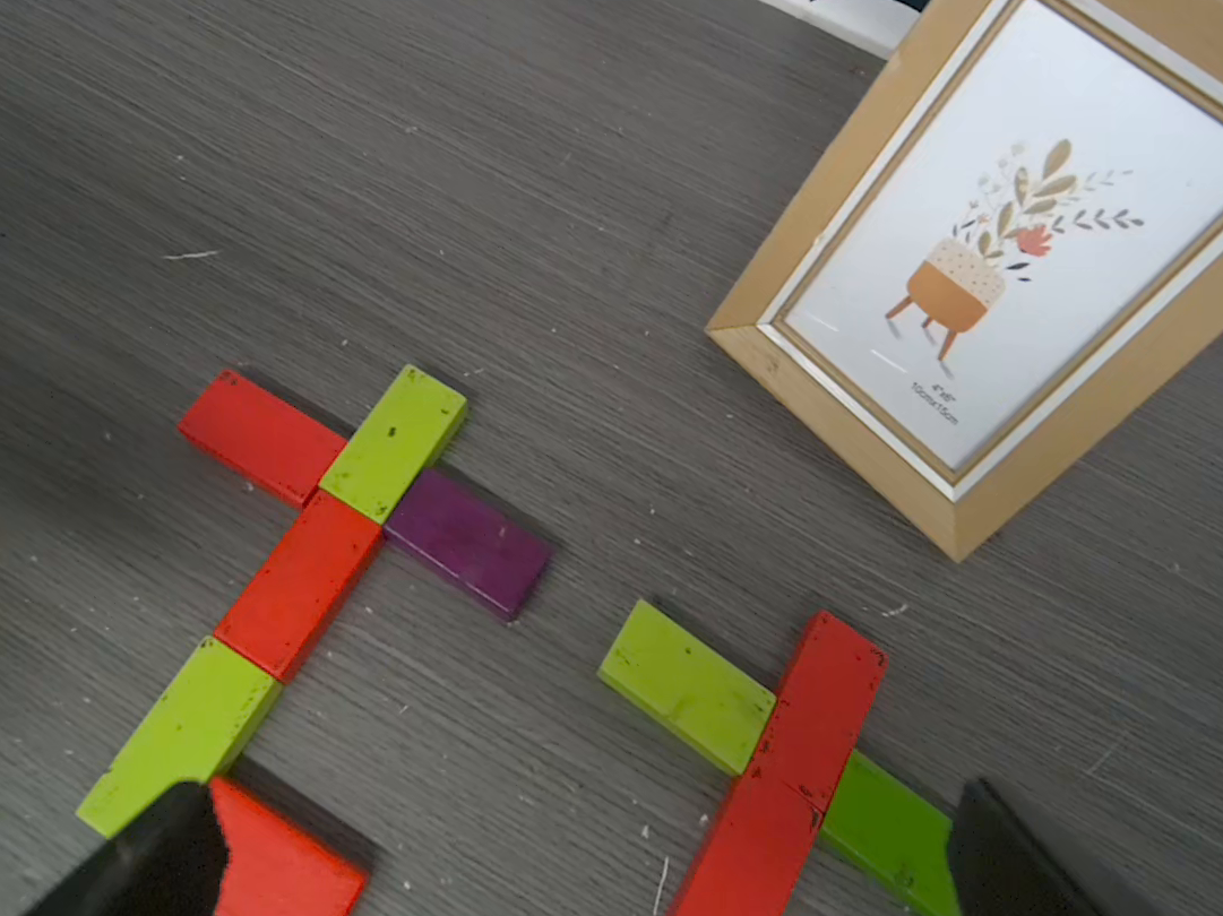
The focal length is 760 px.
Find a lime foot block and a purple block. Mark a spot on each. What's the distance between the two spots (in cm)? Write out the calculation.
Lime foot block: pixel (214, 703), depth ≈ 25.5 cm
Purple block: pixel (455, 534), depth ≈ 28.9 cm
Difference across the image ≈ 8.7 cm
Depth difference = 28.9 − 25.5 = 3.4 cm
Straight-line distance = √(difference across the image² + depth difference²) = √(8.7² + 3.4²) = 9.3 cm
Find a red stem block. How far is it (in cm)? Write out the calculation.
Location: (282, 614)
Edge pixels: (267, 561), (337, 608)
Size in the image = √((337 − 267)² + (608 − 561)²) = 84 px
Physical size ≈ 3.1 cm
Depth = focal length × physical size / size in the image = 760 × 3.1 / 84 = 28.0 cm
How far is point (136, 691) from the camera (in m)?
0.27
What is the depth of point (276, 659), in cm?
26.3
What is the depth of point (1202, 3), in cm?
23.0
